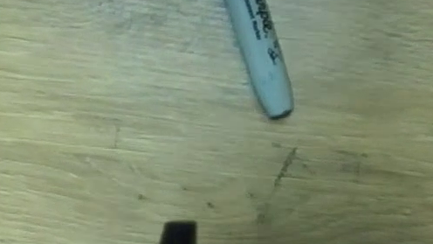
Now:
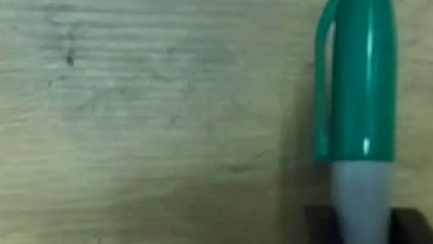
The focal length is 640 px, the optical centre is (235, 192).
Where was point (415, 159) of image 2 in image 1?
[365, 107]
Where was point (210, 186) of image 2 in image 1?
[205, 101]
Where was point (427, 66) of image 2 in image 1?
[385, 35]
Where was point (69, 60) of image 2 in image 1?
out of view
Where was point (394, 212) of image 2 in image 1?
moved
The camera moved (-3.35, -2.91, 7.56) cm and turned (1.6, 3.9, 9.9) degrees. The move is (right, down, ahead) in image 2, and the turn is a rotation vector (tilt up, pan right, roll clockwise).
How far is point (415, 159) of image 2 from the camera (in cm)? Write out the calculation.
Same point in image 1: (365, 107)
Lens distortion: small
Corrected for the turn = (365, 107) rotated by (-1.6, -3.9, -9.9) degrees = (305, 109)
Disparity in x = 305 - 415 = -110 px
Pixels from centre = 305 - 235 = 70 px
Depth = (focal length · move right - pixels from centre · move ahead) / disparity = (640 · (-3.35) - 70 · 7.56) / (-110) = (-2144 - 529.2) / (-110) = -2673.2 / (-110) = 24.3 cm
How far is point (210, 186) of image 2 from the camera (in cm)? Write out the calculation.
Same point in image 1: (205, 101)
Lens distortion: small
Corrected for the turn = (205, 101) rotated by (-1.6, -3.9, -9.9) degrees = (148, 129)
Disparity in x = 148 - 210 = -62 px
Pixels from centre = 148 - 235 = -87 px
Depth = (focal length · move right - pixels from centre · move ahead) / disparity = (640 · (-3.35) - (-87) · 7.56) / (-62) = (-2144 - (-657.72)) / (-62) = -1486.28 / (-62) = 24.0 cm
